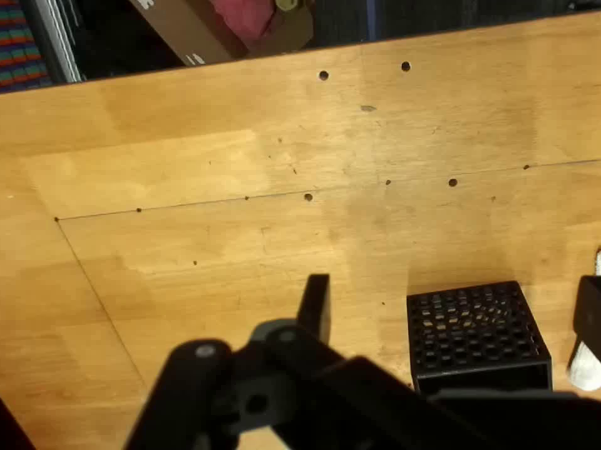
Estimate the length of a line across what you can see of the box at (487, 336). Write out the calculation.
Real size ≈ 13.6 cm
Endpoints: (409, 341), (541, 334)
Apparent size = √((541 − 409)² + (341 − 334)²) = 132 px
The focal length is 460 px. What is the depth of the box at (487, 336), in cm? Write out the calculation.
Distance = focal length × real size / apparent size = 460 × 13.6 / 132 = 47.4 cm
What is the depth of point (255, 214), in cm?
53.4
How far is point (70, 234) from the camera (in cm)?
56.0
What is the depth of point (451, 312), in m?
0.527
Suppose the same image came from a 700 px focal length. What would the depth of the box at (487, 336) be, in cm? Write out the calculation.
Distance = focal length × real size / apparent size = 700 × 13.6 / 132 = 72.1 cm
